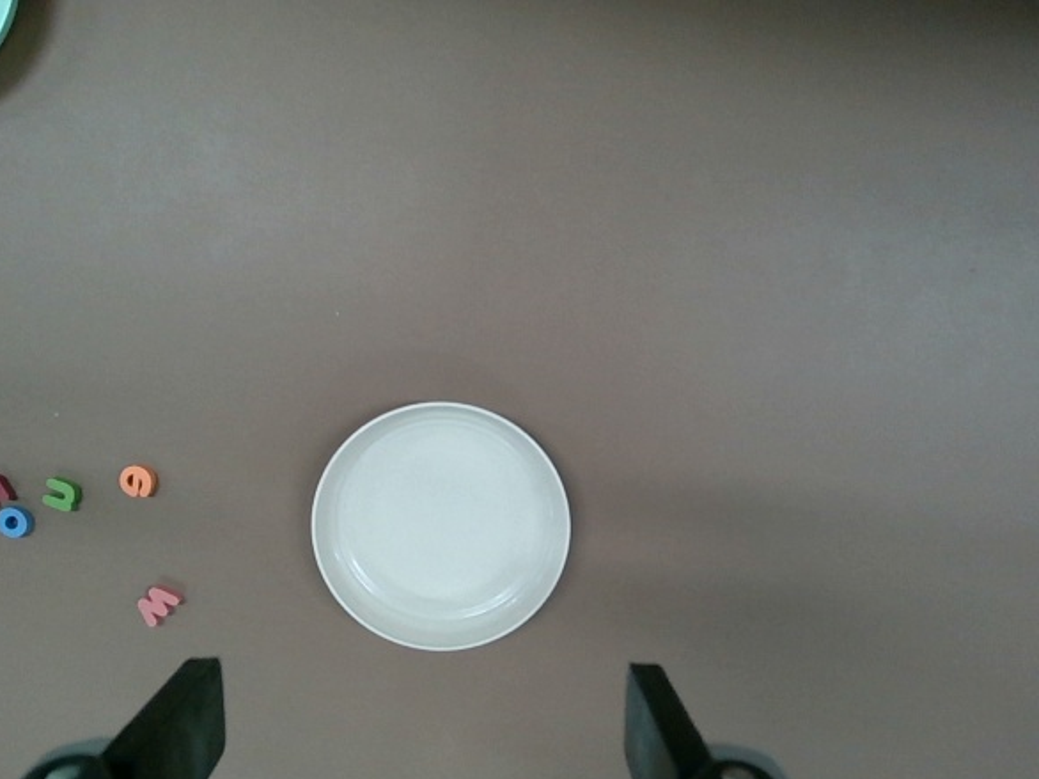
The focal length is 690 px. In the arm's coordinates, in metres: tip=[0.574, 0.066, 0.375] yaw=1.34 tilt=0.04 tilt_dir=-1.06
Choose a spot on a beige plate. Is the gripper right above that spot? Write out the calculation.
Beige plate: at (444, 526)
Where the gripper would land: (470, 438)
Error right in the image ≈ -0.022 m
Error up in the image ≈ -0.071 m
Image right, in the arm's axes = (cos(yaw), sin(yaw)) = (cos(1.34), sin(1.34)) = (0.229, 0.973)
Image up, in the arm's axes = (-sin(yaw), cos(yaw)) = (-0.973, 0.229)
Move = error right * image right + error up * image up = -0.022 * (0.229, 0.973) + (-0.071) * (-0.973, 0.229) = (0.064, -0.038) m
New position = tip + move = (0.574, 0.066) + (0.064, -0.038) = (0.638, 0.028) m
Length of the move = sqrt(0.064^2 + (-0.038)^2) = 0.074 m
Lined up (within 0.02 m)? 0.074 >= 0.02, so no
